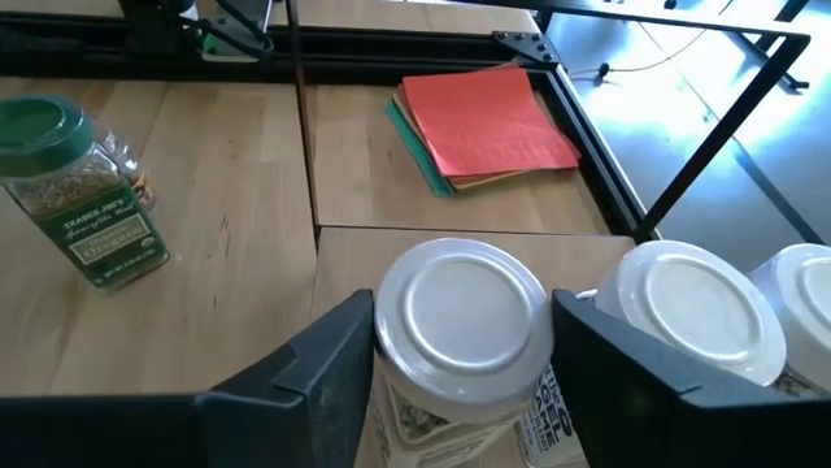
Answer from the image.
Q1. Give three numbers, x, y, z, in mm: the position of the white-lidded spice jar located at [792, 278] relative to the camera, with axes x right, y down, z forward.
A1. (107, 12, 121)

